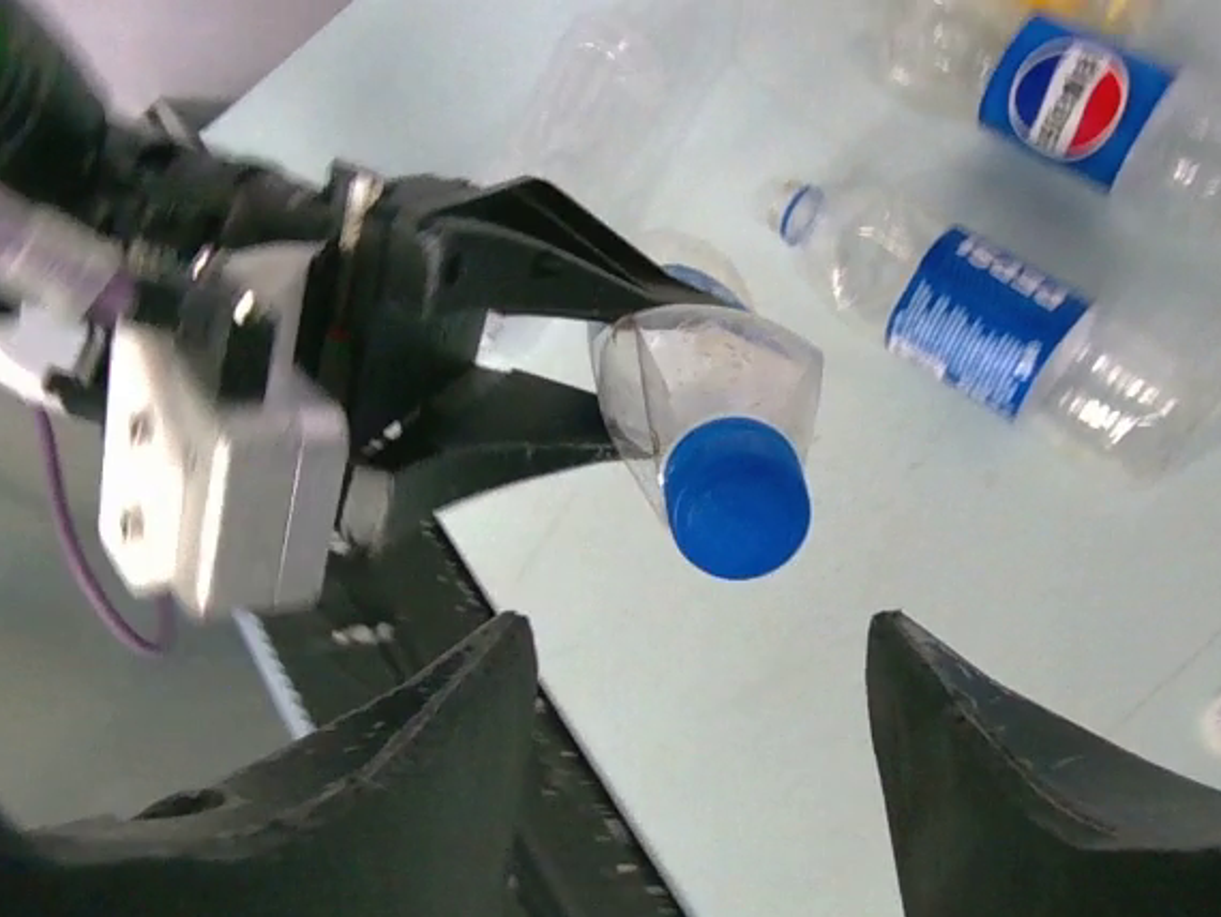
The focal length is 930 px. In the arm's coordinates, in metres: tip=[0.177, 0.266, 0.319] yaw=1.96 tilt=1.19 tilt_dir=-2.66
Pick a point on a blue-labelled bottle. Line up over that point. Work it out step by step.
Blue-labelled bottle: pixel (703, 369)
Going straight down, the gripper lands at: (856, 736)
Offset right in the picture ≈ -0.012 m
Offset up in the picture ≈ 0.072 m
Picture right, in the arm's axes = (cos(yaw), sin(yaw)) = (cos(1.96), sin(1.96)) = (-0.379, 0.925)
Picture up, in the arm's axes = (-sin(yaw), cos(yaw)) = (-0.925, -0.379)
Move = offset right · picture right + offset up · picture up = -0.012 · (-0.379, 0.925) + 0.072 · (-0.925, -0.379) = (-0.062, -0.038) m
Goal = tip + move = (0.177, 0.266) + (-0.062, -0.038) = (0.115, 0.228) m
Distance to move = √((-0.062)² + (-0.038)²) = 0.073 m
Already lined up (within 0.02 m)? 0.073 ≥ 0.02, so no
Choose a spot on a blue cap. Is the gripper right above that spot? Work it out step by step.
Blue cap: pixel (735, 487)
Going straight down, the gripper lands at: (856, 736)
Offset right in the picture ≈ 0.001 m
Offset up in the picture ≈ 0.033 m
Picture right, in the arm's axes = (cos(yaw), sin(yaw)) = (cos(1.96), sin(1.96)) = (-0.379, 0.925)
Picture up, in the arm's axes = (-sin(yaw), cos(yaw)) = (-0.925, -0.379)
Move = offset right · picture right + offset up · picture up = 0.001 · (-0.379, 0.925) + 0.033 · (-0.925, -0.379) = (-0.031, -0.012) m
Goal = tip + move = (0.177, 0.266) + (-0.031, -0.012) = (0.146, 0.254) m
Distance to move = √((-0.031)² + (-0.012)²) = 0.033 m
Lined up (within 0.02 m)? 0.033 ≥ 0.02, so no
